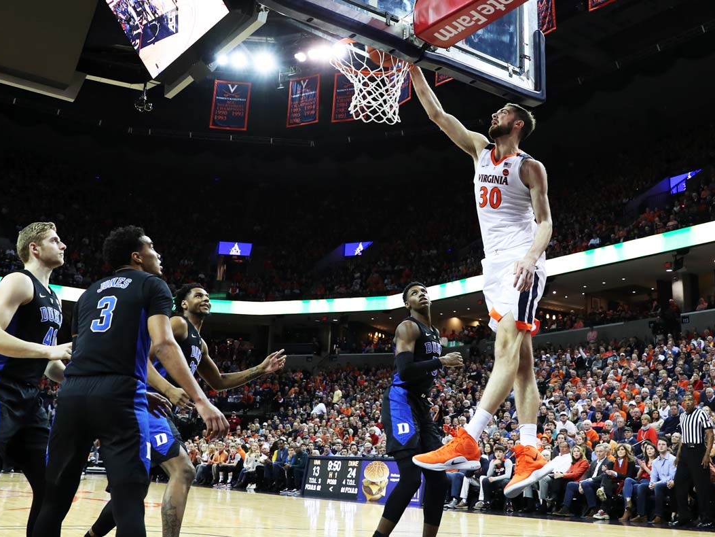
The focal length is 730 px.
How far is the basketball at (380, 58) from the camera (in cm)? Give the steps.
Endpoints: (365, 47), (398, 62)
Actual size: about 29.4 cm
Size in pixels = sqrt((398 - 365)^2 + (62 - 47)^2) = 36 px
Depth = focal length * actual size / size in pixels = 730 * 29.4 / 36 = 596.2 cm
